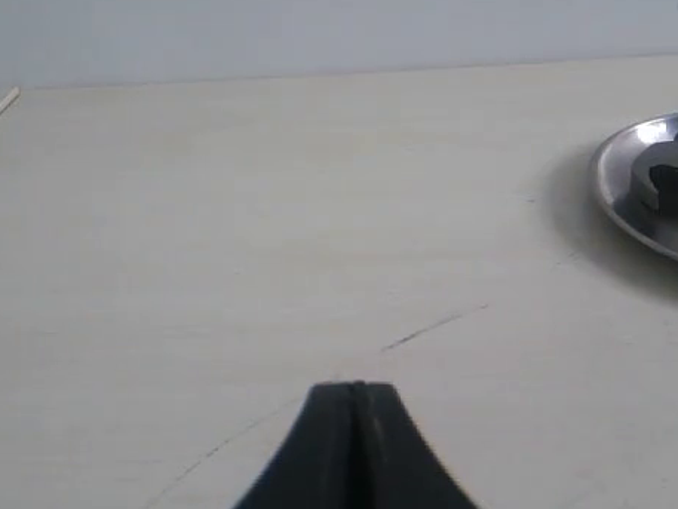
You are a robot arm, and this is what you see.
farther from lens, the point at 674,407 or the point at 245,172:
the point at 245,172
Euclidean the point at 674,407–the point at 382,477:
0.28m
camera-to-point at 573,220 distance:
0.45m
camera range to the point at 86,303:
0.43m
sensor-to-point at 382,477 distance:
0.09m
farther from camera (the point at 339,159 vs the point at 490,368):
the point at 339,159
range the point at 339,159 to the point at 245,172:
0.07m
